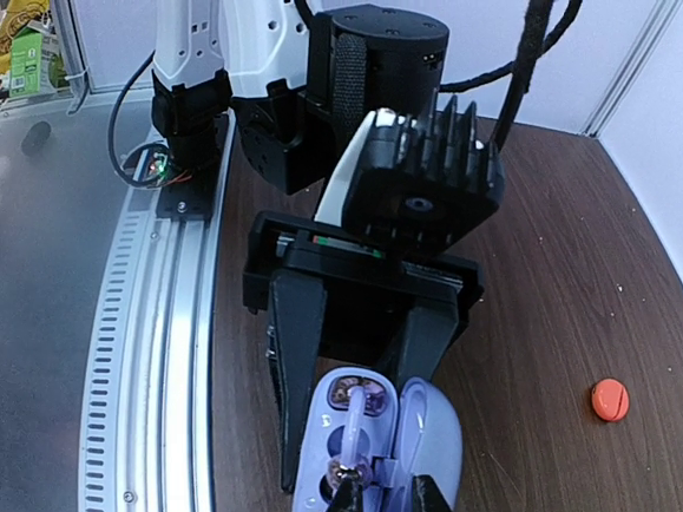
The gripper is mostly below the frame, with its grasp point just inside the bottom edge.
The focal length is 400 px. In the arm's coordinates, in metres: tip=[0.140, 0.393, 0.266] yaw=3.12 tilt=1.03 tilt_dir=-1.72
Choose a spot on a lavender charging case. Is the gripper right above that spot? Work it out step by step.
Lavender charging case: at (405, 454)
Where the gripper would land: (374, 499)
Gap right in the picture: about 0.008 m
Gap up in the picture: about 0.013 m
Picture right, in the arm's axes = (cos(yaw), sin(yaw)) = (cos(3.12), sin(3.12)) = (-1.000, 0.022)
Picture up, in the arm's axes = (-sin(yaw), cos(yaw)) = (-0.022, -1.000)
Move = gap right * picture right + gap up * picture up = 0.008 * (-1.000, 0.022) + 0.013 * (-0.022, -1.000) = (-0.008, -0.013) m
Goal = tip + move = (0.140, 0.393) + (-0.008, -0.013) = (0.132, 0.380) m
Length of the move = sqrt((-0.008)^2 + (-0.013)^2) = 0.015 m
Lined up (within 0.02 m)? 0.015 < 0.02, so yes
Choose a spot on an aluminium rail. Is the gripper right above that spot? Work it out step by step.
Aluminium rail: at (151, 389)
Where the gripper would land: (374, 499)
Gap right in the picture: about -0.168 m
Gap up in the picture: about 0.092 m
Picture right, in the arm's axes = (cos(yaw), sin(yaw)) = (cos(3.12), sin(3.12)) = (-1.000, 0.022)
Picture up, in the arm's axes = (-sin(yaw), cos(yaw)) = (-0.022, -1.000)
Move = gap right * picture right + gap up * picture up = -0.168 * (-1.000, 0.022) + 0.092 * (-0.022, -1.000) = (0.166, -0.096) m
Goal = tip + move = (0.140, 0.393) + (0.166, -0.096) = (0.306, 0.297) m
Length of the move = sqrt(0.166^2 + (-0.096)^2) = 0.192 m
Lined up (within 0.02 m)? 0.192 >= 0.02, so no
